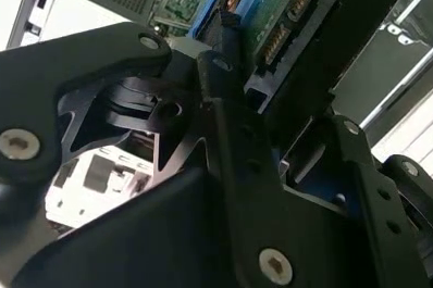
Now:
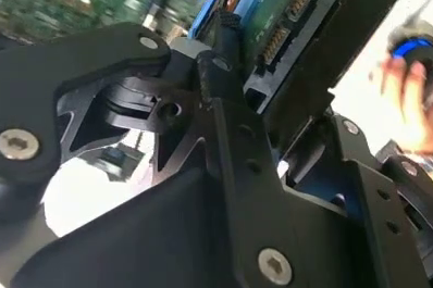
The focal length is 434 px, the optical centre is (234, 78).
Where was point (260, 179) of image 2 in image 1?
on the gripper
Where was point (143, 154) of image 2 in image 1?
hidden
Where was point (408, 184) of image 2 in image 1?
on the gripper
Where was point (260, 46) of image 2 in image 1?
moved
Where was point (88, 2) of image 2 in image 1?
hidden
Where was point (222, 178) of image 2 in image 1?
on the gripper
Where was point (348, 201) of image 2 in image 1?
on the gripper
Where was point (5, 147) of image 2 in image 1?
on the gripper
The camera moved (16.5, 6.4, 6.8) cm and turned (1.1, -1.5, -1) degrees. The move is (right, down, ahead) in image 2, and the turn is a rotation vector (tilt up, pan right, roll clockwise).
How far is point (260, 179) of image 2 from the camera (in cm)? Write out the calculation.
Match in image 1: it moves with the camera, so can't triangulate
Depth ~ 7.8 cm
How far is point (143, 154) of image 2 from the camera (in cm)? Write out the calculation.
Match in image 1: hidden, so can't triangulate
Depth ~ 47.2 cm
